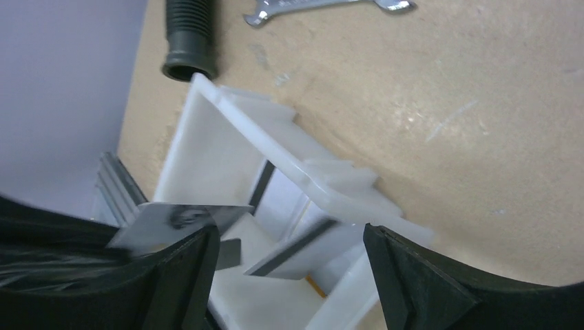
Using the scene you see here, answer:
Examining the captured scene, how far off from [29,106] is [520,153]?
601mm

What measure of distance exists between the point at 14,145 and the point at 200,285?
531 millimetres

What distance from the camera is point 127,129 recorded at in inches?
19.81

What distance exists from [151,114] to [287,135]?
1.041ft

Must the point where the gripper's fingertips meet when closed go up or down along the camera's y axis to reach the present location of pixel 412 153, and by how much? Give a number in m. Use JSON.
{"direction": "up", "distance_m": 0.045}

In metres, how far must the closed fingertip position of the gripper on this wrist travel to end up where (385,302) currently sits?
0.049

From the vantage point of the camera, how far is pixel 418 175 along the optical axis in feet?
0.623

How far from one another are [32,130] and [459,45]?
58.8 cm

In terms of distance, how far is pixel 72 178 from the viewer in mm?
544

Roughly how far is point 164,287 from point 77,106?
0.529m

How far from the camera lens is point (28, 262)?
10.9cm

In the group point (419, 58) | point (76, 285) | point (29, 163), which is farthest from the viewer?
point (29, 163)

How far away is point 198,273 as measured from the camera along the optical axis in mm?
117

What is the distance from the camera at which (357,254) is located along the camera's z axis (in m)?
0.216

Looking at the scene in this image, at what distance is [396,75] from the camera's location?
0.656ft

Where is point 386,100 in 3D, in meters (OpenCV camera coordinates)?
(0.061, -0.046, 0.204)

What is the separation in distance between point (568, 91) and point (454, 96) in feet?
0.166

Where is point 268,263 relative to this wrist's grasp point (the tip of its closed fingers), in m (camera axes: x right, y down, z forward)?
(-0.018, 0.031, 0.063)

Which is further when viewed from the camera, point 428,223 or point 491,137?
point 428,223

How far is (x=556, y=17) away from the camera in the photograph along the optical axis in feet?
0.481

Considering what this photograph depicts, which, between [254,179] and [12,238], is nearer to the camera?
[12,238]

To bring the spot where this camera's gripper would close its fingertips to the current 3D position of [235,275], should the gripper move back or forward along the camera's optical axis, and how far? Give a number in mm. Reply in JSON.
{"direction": "forward", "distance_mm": 69}

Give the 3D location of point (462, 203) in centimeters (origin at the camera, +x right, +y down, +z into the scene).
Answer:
(9.7, 2.0, 17.3)

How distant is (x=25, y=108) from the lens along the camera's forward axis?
443mm

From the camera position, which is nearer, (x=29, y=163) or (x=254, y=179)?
(x=254, y=179)

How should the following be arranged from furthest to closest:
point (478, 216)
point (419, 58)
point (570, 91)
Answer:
point (419, 58), point (478, 216), point (570, 91)

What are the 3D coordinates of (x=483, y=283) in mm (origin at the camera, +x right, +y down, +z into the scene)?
(44, 27, 69)
